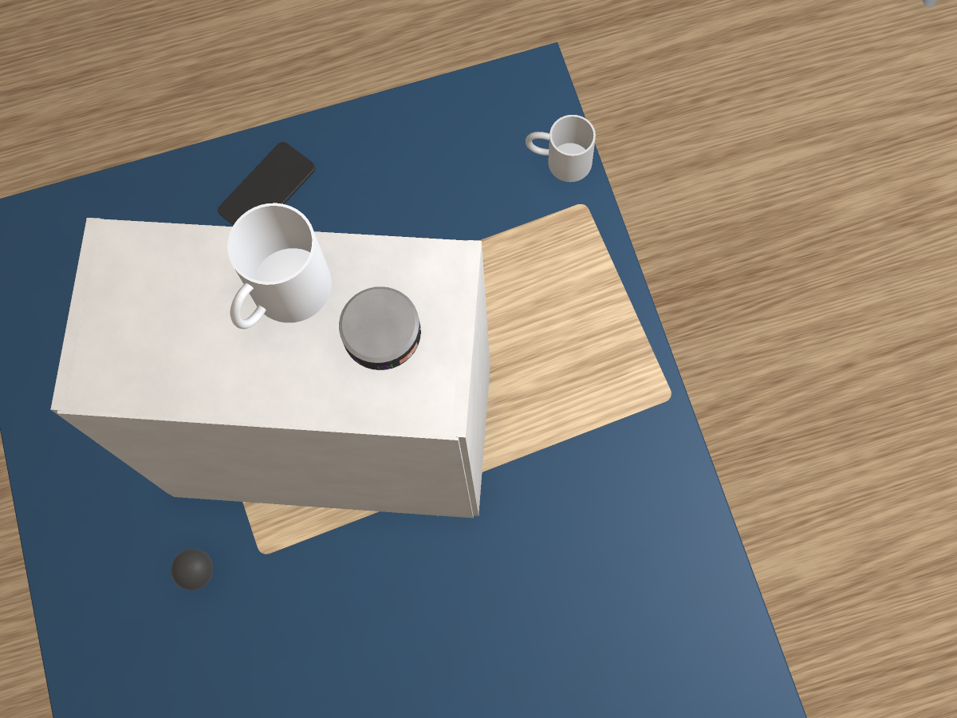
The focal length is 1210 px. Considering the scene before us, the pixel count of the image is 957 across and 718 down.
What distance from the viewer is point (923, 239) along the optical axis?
2503 mm

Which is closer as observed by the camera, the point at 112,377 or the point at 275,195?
the point at 112,377

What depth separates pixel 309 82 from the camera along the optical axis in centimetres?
265.8

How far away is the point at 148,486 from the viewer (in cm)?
173.9

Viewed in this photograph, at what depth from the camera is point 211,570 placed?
5.473 feet

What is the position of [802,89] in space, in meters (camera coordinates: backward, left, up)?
(-2.616, -0.700, 0.581)

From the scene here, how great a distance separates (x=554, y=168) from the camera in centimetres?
184.5

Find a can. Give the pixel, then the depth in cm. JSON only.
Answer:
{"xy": [380, 328], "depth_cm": 127.3}

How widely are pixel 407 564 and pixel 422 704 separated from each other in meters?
0.19

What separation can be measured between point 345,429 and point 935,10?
1985 mm

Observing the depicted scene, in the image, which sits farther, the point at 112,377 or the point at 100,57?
the point at 100,57

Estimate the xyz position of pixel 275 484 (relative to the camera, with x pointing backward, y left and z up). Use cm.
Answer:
(-158.3, 26.5, -16.4)

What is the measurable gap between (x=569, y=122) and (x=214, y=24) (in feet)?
3.99

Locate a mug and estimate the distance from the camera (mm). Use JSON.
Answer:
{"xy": [569, 142], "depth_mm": 1877}

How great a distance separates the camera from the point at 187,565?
1.65 metres

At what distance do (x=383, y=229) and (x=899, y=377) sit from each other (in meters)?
1.16

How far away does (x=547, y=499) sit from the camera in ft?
5.63

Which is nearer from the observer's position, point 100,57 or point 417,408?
point 417,408

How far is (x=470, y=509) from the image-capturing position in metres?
1.65
